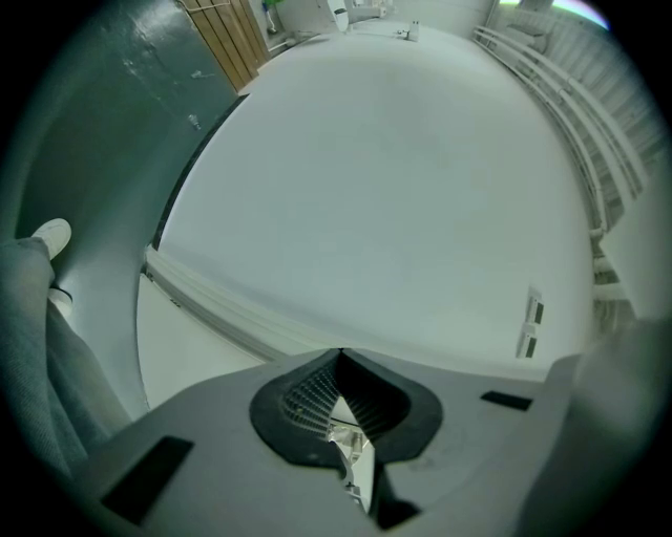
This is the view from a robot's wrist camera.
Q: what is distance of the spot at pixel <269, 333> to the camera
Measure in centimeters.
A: About 35 centimeters.
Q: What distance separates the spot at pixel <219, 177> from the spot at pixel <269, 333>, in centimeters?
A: Around 56 centimeters.
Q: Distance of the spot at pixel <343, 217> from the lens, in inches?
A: Depth: 15 inches.
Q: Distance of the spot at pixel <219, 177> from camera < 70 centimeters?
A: Yes.
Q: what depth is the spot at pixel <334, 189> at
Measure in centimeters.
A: About 39 centimeters.
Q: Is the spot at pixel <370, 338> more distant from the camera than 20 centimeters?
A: Yes.
